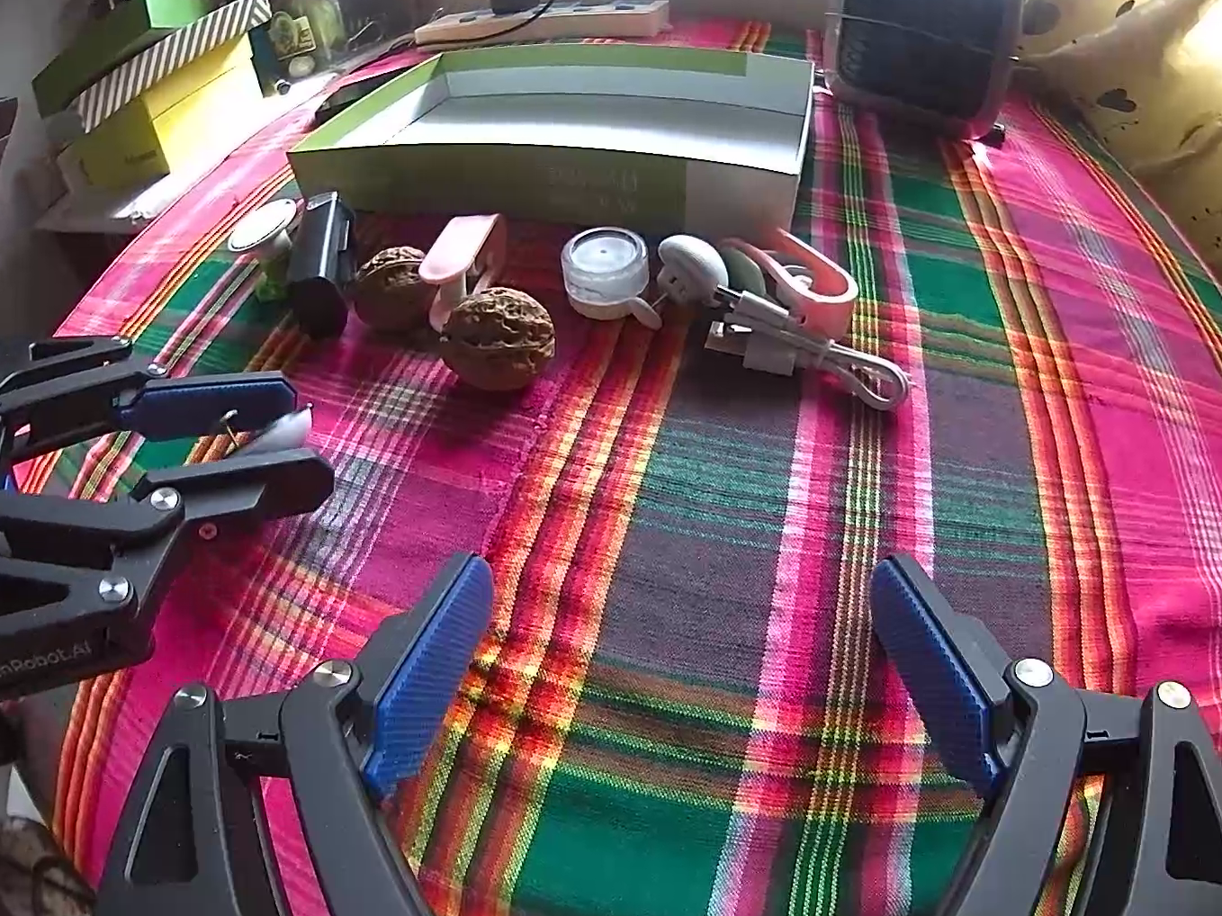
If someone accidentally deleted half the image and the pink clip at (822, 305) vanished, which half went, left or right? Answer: Right
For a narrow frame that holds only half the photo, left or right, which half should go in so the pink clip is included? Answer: Right
